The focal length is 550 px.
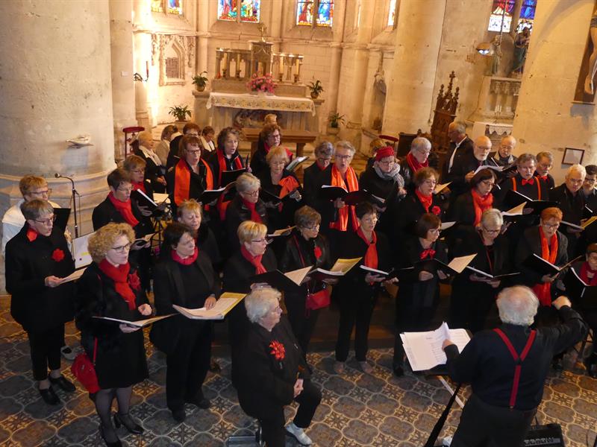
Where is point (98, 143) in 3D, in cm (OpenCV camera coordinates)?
(-221, -89, 614)

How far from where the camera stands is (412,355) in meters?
3.52

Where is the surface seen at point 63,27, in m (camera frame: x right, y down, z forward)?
(-2.32, -1.93, 5.47)

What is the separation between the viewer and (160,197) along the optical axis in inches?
241

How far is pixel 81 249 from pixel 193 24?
50.9ft

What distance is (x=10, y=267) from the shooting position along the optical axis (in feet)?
12.9

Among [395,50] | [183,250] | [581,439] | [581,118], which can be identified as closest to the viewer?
[183,250]

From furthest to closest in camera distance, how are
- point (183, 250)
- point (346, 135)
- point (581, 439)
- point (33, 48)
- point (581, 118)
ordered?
point (346, 135)
point (581, 118)
point (33, 48)
point (581, 439)
point (183, 250)

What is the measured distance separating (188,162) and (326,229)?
62.0 inches

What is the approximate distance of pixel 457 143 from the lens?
23.4 ft

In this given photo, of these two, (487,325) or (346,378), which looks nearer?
(346,378)

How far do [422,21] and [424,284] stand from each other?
24.4ft

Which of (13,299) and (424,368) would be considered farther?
(13,299)

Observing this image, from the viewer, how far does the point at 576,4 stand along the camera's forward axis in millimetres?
7141

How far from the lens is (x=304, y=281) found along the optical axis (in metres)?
4.33

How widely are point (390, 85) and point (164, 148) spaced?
5812mm

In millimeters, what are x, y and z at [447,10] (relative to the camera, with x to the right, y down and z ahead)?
(3551, -5081, 13219)

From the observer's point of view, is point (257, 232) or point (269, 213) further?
point (269, 213)

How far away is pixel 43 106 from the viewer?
5.61 meters

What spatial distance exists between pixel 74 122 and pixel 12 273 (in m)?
2.40

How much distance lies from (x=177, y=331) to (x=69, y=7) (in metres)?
3.54

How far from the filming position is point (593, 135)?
746 cm

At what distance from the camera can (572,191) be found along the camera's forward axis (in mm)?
6086
